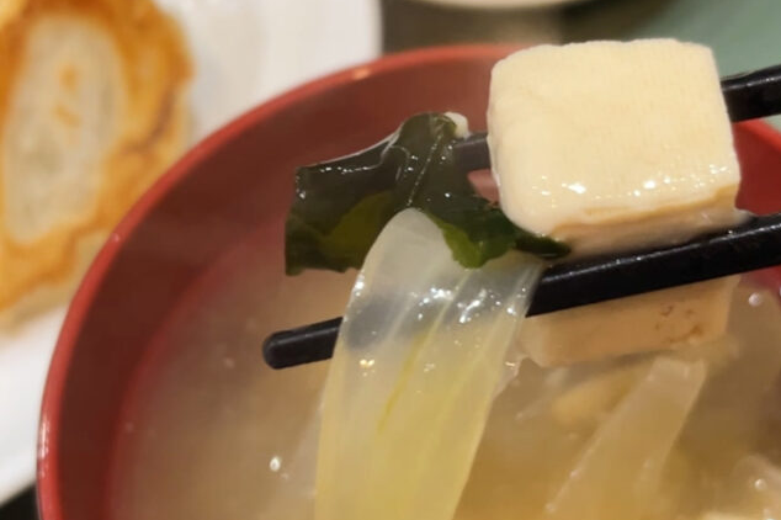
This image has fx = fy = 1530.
(1) Is the green seaweed piece located at column 393, row 189 more than 3 cm in width? True or false?
Solution: false
